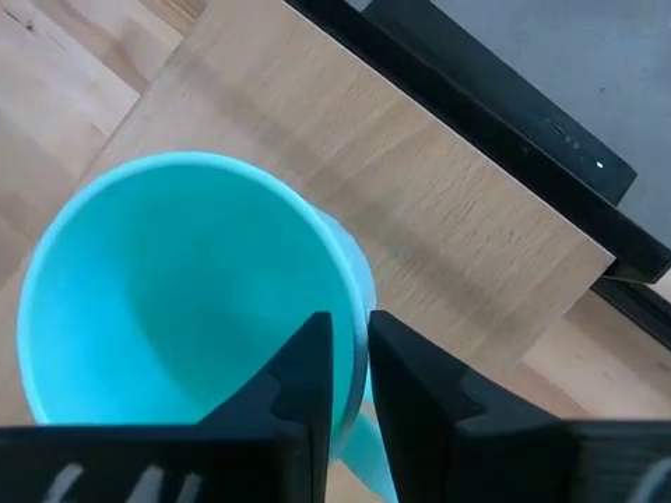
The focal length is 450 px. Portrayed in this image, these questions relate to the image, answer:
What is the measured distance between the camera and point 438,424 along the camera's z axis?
0.065m

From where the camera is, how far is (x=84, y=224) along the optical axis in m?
0.109

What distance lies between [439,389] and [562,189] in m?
0.106

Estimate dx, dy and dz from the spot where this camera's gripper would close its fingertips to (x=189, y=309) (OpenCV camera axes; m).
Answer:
(-0.053, 0.000, 0.038)

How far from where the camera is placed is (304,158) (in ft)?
0.641

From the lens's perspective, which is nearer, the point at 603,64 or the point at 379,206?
the point at 379,206

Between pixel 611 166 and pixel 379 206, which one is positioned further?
pixel 611 166

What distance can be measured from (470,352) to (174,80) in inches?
6.93

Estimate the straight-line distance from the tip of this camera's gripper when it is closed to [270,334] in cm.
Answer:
5.3

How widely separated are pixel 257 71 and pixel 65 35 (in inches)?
10.96

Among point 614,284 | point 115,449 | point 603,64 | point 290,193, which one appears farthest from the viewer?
point 603,64

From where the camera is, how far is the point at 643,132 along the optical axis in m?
1.072

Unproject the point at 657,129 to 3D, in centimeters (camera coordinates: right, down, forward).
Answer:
(73.6, -28.0, 106.9)

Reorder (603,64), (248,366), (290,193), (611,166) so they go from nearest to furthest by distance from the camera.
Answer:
(290,193) < (248,366) < (611,166) < (603,64)

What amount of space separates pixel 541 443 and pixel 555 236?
0.151 meters

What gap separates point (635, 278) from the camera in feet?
0.504

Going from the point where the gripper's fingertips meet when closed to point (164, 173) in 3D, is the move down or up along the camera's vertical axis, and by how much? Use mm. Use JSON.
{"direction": "up", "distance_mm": 38}

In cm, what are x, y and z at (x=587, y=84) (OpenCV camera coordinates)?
(58.8, -39.1, 108.6)

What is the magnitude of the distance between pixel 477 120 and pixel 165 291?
0.379 ft

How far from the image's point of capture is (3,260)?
375 millimetres

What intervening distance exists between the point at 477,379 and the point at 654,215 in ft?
4.016

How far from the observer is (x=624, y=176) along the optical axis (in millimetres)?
640

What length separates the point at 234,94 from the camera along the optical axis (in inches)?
7.87

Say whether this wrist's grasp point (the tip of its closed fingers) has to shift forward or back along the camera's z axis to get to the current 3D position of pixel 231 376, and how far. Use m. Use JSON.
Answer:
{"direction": "forward", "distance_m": 0.043}

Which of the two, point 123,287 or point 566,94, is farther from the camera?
point 566,94

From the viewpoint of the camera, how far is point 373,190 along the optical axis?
7.42 inches

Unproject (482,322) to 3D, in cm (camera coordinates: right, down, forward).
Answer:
(5.8, 2.8, 18.2)
